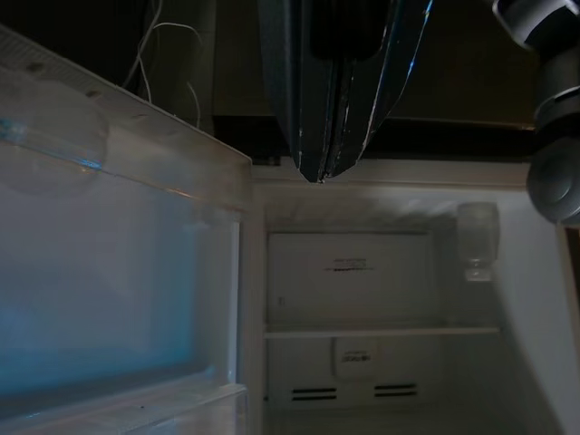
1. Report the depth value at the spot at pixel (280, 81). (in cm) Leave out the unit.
7.4
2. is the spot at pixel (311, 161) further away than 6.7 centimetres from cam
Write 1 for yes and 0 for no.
1
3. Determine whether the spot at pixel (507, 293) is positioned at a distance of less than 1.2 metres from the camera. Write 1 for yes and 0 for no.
1
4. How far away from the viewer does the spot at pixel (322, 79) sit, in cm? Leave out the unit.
7.0
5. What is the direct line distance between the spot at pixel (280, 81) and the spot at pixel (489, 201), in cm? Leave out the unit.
54.6
